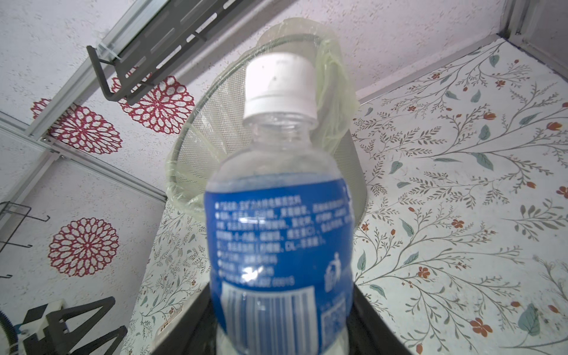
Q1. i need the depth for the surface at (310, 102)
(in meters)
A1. approx. 0.078 meters

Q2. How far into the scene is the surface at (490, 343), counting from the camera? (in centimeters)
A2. approx. 24.5 centimeters

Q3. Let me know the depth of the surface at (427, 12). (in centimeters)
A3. approx. 42.2 centimeters

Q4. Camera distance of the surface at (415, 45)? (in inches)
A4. approx. 18.5 inches

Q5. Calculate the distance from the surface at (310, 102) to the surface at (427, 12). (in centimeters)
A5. approx. 54.3 centimeters

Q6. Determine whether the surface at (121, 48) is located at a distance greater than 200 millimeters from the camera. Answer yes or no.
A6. yes

